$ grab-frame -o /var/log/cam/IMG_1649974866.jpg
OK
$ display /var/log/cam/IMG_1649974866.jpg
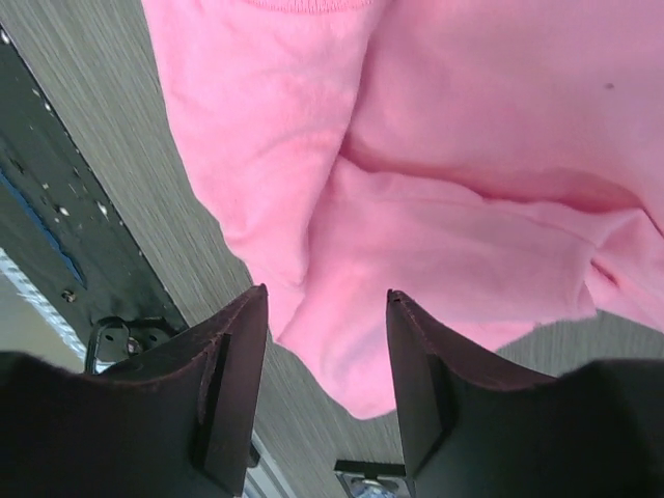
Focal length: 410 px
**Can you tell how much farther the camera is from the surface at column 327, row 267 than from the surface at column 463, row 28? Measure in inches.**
3.1 inches

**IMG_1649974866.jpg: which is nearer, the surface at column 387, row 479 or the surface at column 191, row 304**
the surface at column 191, row 304

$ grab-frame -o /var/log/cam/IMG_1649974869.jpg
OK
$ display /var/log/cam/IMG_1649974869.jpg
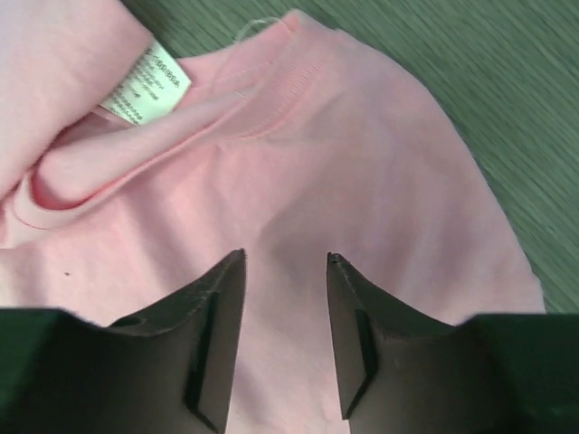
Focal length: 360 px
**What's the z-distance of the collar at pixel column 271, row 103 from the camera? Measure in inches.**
6.1 inches

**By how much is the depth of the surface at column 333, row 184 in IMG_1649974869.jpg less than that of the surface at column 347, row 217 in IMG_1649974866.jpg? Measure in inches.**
1.6 inches

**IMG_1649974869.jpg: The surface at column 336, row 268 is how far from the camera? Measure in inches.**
4.7 inches

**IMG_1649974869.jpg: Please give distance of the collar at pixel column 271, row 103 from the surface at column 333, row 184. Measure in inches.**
1.8 inches

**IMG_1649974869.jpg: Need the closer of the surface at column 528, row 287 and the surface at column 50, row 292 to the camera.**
the surface at column 528, row 287

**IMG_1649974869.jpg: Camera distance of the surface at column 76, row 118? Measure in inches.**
6.5 inches

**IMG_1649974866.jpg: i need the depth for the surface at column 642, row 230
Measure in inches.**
6.8 inches

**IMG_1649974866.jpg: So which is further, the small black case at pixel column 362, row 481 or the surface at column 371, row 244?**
the small black case at pixel column 362, row 481

